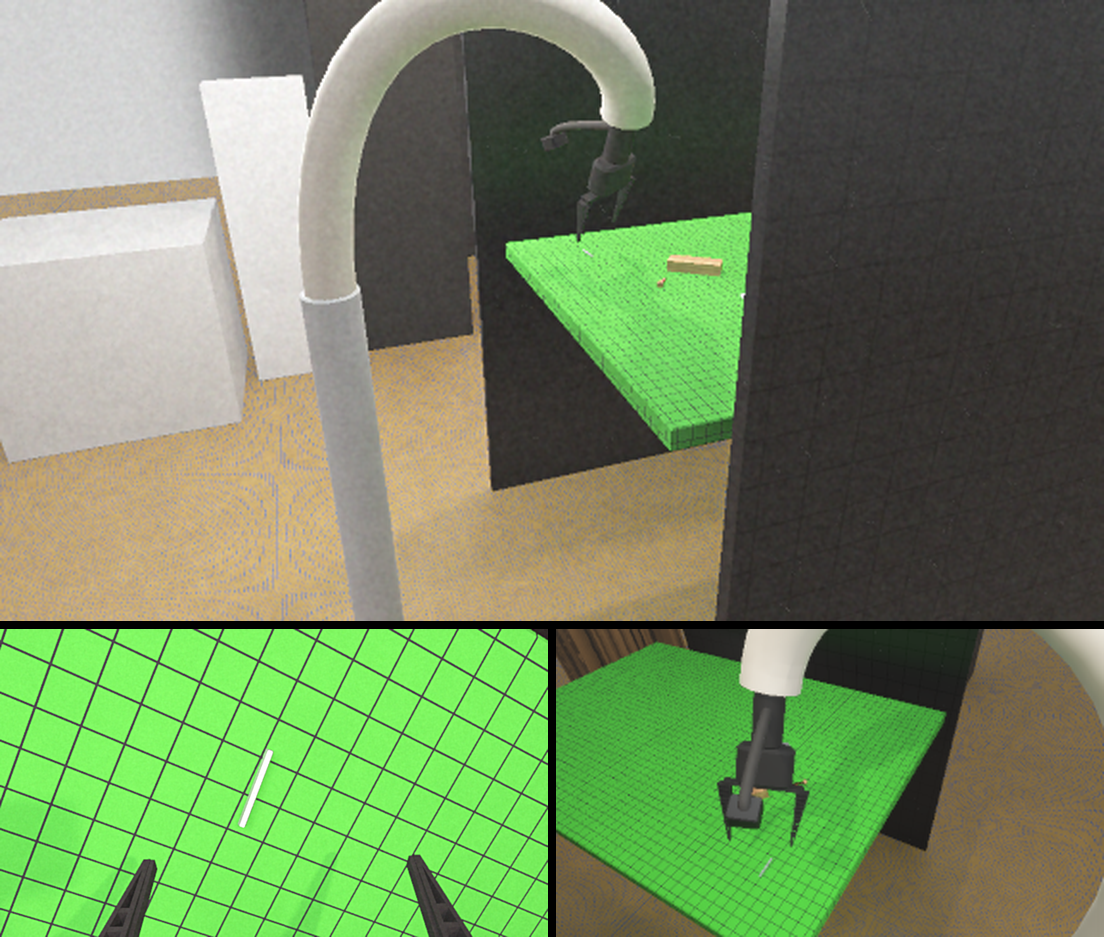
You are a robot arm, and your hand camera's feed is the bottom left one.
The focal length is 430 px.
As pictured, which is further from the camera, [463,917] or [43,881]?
[463,917]

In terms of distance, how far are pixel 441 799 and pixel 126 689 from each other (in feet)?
0.501

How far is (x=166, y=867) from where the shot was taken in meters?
0.195

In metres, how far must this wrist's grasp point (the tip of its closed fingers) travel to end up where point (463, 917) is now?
0.131

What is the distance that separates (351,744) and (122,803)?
0.342ft

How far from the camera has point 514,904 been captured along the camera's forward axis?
23.0 centimetres

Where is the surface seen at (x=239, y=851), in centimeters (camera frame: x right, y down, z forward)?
(-1.6, 3.2, 19.8)

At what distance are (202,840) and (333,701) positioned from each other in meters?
0.086

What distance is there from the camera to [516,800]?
0.213 meters

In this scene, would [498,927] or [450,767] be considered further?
[498,927]

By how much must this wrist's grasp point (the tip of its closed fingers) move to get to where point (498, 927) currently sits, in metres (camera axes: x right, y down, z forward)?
(0.120, 0.051, 0.079)

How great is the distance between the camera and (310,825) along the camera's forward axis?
0.200 m

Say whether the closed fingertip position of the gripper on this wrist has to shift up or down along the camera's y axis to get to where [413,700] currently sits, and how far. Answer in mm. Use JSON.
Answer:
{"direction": "up", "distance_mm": 66}

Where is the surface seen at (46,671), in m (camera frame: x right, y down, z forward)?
(-0.089, -0.044, 0.166)

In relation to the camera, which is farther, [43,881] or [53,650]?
[43,881]

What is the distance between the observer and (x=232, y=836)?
196mm

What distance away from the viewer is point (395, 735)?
0.637 ft

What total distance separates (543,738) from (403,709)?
75 mm

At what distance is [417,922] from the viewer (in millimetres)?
224

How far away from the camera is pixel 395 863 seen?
212 mm

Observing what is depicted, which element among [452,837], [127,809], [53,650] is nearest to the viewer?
[53,650]

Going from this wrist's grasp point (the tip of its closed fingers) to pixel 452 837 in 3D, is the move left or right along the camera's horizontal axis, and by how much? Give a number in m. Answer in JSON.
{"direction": "right", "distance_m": 0.087}

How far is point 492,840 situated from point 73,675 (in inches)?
8.25

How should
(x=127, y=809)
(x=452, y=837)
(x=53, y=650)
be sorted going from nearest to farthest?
(x=53, y=650), (x=127, y=809), (x=452, y=837)

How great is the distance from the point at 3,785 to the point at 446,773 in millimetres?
196

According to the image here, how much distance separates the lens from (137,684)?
0.564 ft

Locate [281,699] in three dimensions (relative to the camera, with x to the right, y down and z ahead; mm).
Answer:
(3, -36, 182)
